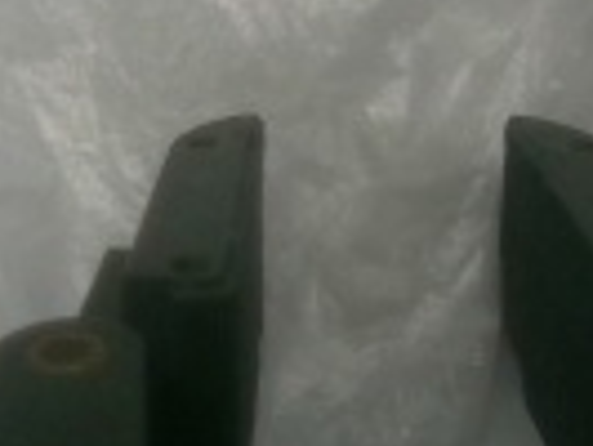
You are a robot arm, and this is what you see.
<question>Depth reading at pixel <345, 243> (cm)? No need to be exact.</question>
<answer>About 11 cm.</answer>
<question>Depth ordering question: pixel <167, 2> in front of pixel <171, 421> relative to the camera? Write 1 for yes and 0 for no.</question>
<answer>0</answer>
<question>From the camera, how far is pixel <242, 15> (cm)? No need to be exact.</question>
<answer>About 11 cm.</answer>
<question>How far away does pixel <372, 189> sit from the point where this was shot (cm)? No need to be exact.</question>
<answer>About 11 cm.</answer>
